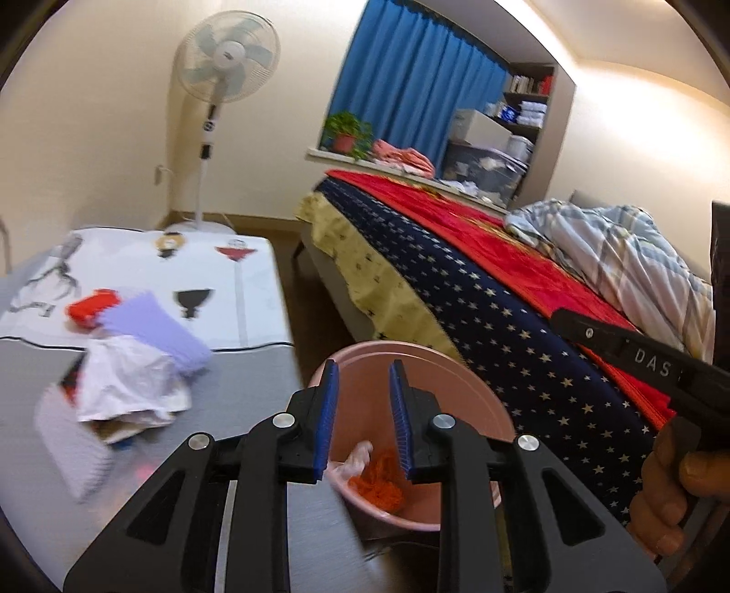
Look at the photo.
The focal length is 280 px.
From this vantage point, how far off is the spot at pixel [515, 445]? (Unit: mm) Leave out the unit. 62
Tell me how far into the scene the spot at pixel [255, 357] sits, measured from the camera. (Unit: mm) Leave out the unit. 275
I need to know which of the spot at pixel [209, 417] and the spot at pixel [539, 262] is farther from the camera. spot at pixel [539, 262]
Depth check: is the spot at pixel [301, 82] in front of the spot at pixel [131, 318] from the camera's point of view? Answer yes or no. No.
What depth would a depth sensor at the camera report for the spot at pixel [552, 434]? (Unit: mm) Leave out the unit. 239
